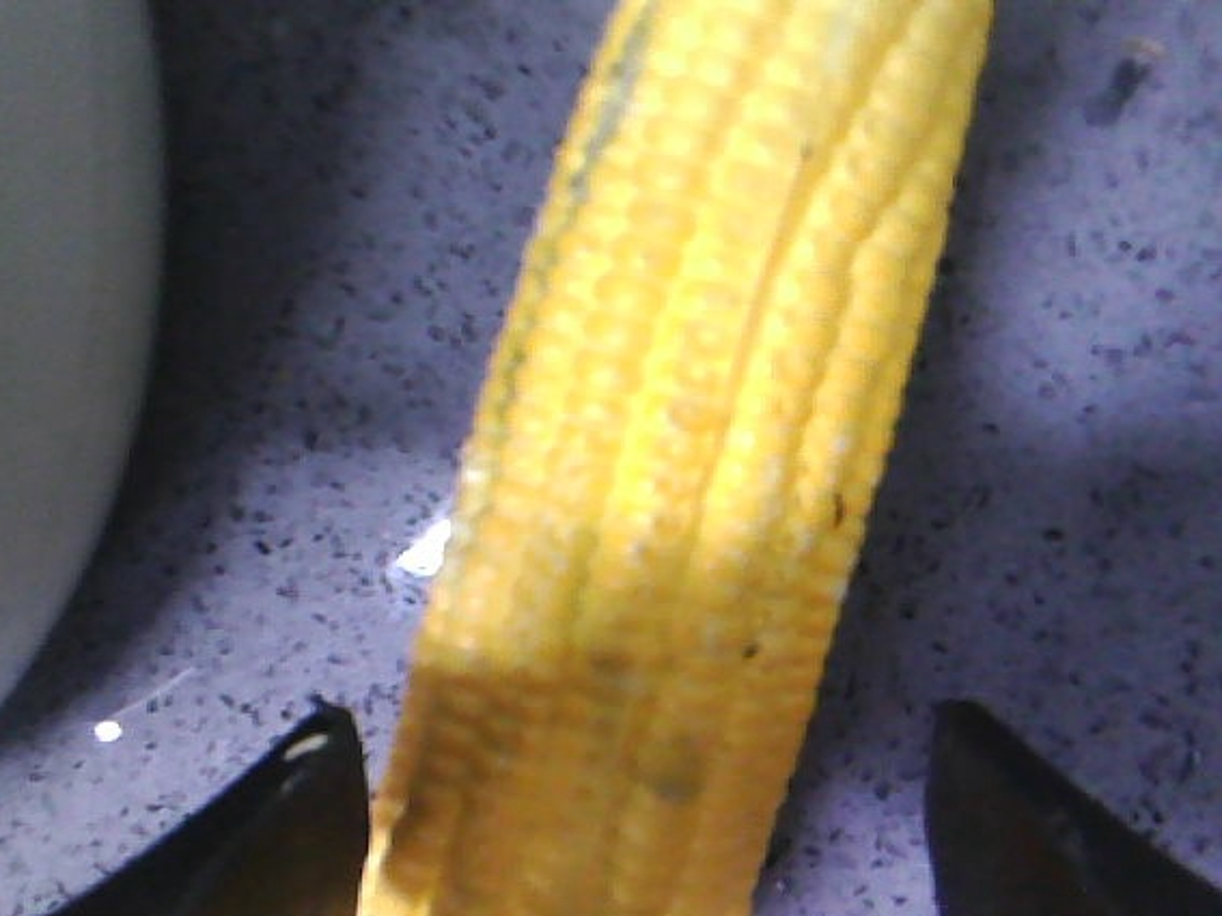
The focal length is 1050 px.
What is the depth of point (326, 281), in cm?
15.9
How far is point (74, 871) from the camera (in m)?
0.184
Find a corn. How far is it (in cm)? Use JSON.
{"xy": [692, 397], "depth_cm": 10.4}
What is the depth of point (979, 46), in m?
0.110
